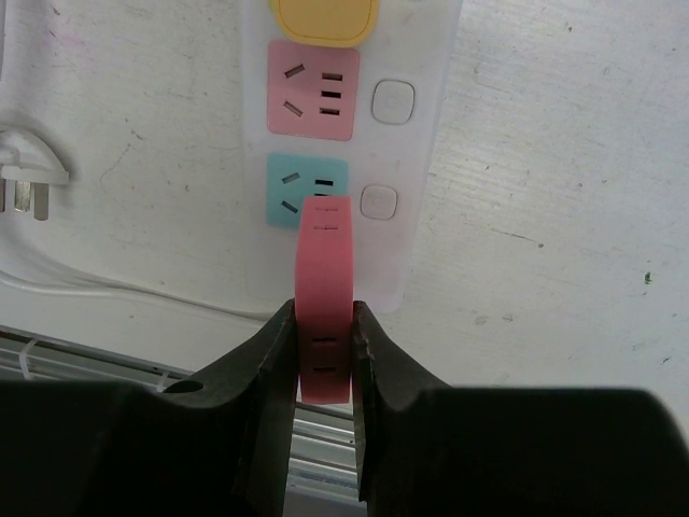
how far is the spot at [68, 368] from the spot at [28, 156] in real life 17.1 cm
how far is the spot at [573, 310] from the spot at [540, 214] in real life 6.6 cm
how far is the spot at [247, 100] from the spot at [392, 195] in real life 6.9 cm
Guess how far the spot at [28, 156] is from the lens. 19.6 cm
